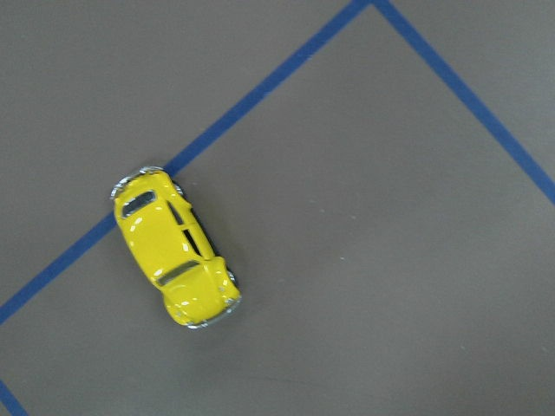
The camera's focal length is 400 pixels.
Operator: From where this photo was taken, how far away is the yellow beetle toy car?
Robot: 0.238 m
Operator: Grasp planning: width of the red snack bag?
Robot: no red snack bag in this image
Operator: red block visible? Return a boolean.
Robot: false
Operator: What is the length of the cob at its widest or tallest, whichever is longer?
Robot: not in frame
